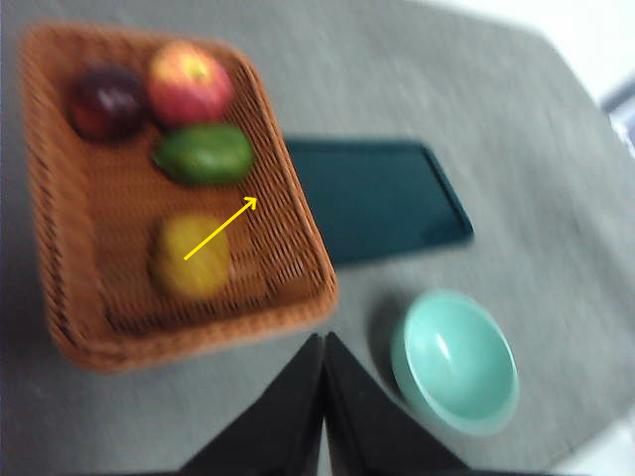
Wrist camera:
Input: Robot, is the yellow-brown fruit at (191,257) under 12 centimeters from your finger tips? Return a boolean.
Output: false
